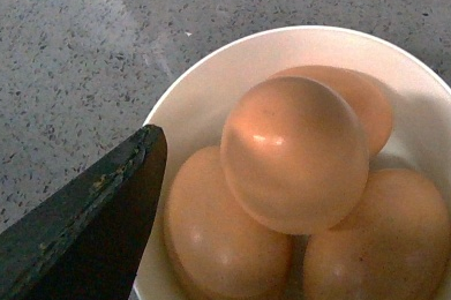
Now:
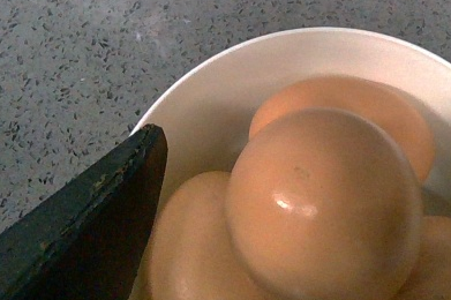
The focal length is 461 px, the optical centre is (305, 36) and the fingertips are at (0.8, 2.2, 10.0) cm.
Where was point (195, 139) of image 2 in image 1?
[198, 123]
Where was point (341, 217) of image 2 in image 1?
[300, 143]
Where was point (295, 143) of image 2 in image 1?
[267, 98]
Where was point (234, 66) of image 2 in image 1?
[227, 63]
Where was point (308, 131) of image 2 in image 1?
[277, 90]
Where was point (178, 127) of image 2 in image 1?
[182, 118]
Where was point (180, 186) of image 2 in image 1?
[187, 159]
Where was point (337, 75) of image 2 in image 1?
[314, 66]
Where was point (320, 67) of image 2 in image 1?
[299, 60]
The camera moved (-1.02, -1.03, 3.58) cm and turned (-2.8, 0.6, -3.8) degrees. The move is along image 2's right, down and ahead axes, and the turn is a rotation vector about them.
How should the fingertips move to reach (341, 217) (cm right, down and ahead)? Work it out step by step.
In image 1: (300, 143)
Lens distortion: small
Corrected for the turn = (300, 143) rotated by (2.8, -0.6, 3.8) degrees = (289, 119)
Parallax in y = 119 - 217 = -98 px
Pixels from centre = 119 - 36 = 83 px
Depth = (focal length * move down - pixels from centre * move ahead) / parallax = (461 * (-1.03) - 83 * 3.58) / (-98) = (-474.83 - 297.14) / (-98) = -771.97 / (-98) = 7.9 cm
Right of the camera = (x - centre x) * depth / focal length = (341 - 305) * 7.9 / 461 = 0.6 cm
Down from the camera = (y - centre y) * depth / focal length = (217 - 36) * 7.9 / 461 = 3.1 cm
From the fingertips = (right, down, depth) - fingertips = (0.6, 3.1, 7.9) - (0.8, 2.2, 10.0) = (-0.2, 0.9, -2.1) cm
Would closing now pinch that exact spot? yes
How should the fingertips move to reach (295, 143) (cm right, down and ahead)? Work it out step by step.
In image 1: (267, 98)
Lens distortion: small
Corrected for the turn = (267, 98) rotated by (2.8, -0.6, 3.8) degrees = (259, 72)
Parallax in y = 72 - 143 = -71 px
Pixels from centre = 72 - 36 = 36 px
Depth = (focal length * move down - pixels from centre * move ahead) / parallax = (461 * (-1.03) - 36 * 3.58) / (-71) = (-474.83 - 128.88) / (-71) = -603.71 / (-71) = 8.5 cm
Right of the camera = (x - centre x) * depth / focal length = (295 - 305) * 8.5 / 461 = -0.2 cm
Down from the camera = (y - centre y) * depth / focal length = (143 - 36) * 8.5 / 461 = 2.0 cm
From the fingertips = (right, down, depth) - fingertips = (-0.2, 2.0, 8.5) - (0.8, 2.2, 10.0) = (-1.0, -0.2, -1.5) cm
Would closing now pinch that exact spot? yes
